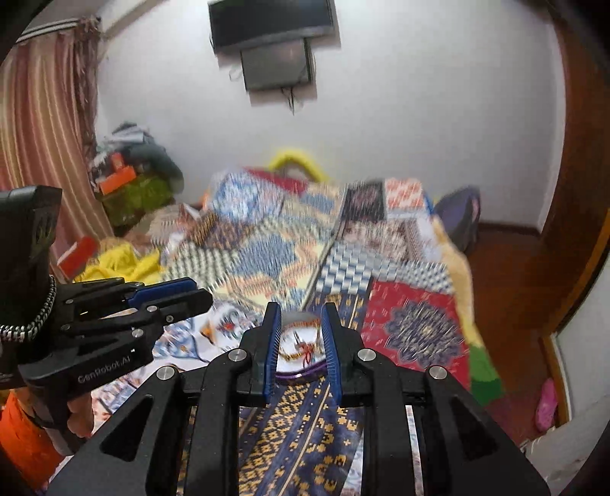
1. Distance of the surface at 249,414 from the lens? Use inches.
about 8.8 in
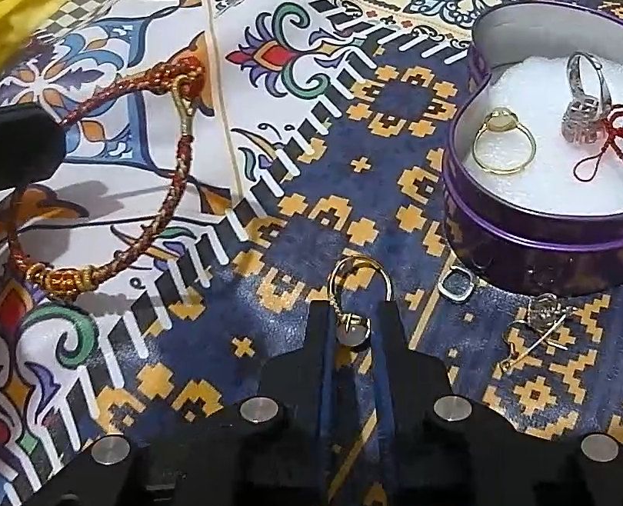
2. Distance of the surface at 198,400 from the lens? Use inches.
about 4.6 in
